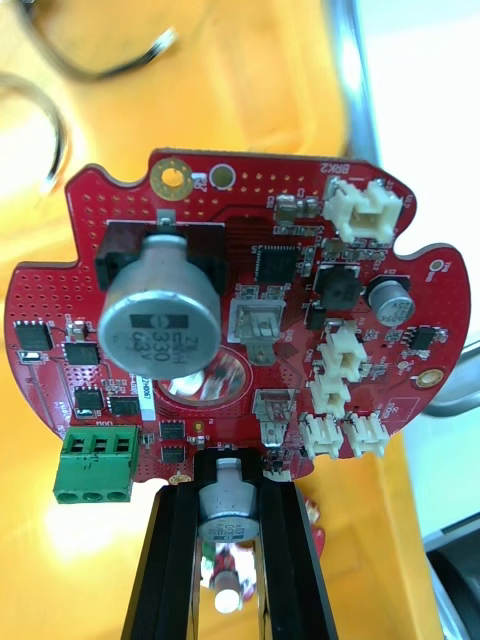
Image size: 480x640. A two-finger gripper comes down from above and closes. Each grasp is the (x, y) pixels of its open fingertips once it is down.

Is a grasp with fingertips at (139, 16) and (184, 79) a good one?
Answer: Yes

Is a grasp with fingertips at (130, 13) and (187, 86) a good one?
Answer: Yes

